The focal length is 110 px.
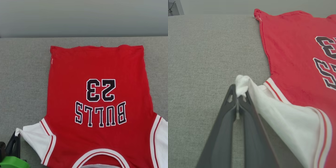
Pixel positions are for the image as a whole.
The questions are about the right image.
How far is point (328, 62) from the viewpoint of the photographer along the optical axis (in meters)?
0.235

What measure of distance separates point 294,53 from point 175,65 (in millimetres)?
234

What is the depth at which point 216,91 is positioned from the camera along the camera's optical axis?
6.78 inches

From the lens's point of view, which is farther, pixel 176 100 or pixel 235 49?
pixel 235 49

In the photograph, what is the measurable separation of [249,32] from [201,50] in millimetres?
130

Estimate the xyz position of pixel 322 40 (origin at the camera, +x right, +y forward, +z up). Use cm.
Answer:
(16.1, 28.1, 9.9)

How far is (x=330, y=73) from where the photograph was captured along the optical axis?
0.719 ft

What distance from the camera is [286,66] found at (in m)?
0.218

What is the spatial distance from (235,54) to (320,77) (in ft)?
0.513

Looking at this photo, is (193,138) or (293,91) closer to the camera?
(193,138)

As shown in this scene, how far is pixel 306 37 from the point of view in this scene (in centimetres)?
28.3

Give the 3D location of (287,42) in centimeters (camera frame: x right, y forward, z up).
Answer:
(7.8, 26.5, 9.4)

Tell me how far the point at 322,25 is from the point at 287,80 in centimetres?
24.7

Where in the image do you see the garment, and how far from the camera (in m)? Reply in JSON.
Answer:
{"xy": [317, 58], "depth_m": 0.239}

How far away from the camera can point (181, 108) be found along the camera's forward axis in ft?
0.495

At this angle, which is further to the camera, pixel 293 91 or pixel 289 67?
pixel 289 67

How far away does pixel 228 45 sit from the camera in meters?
0.241

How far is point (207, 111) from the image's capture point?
15.5 centimetres
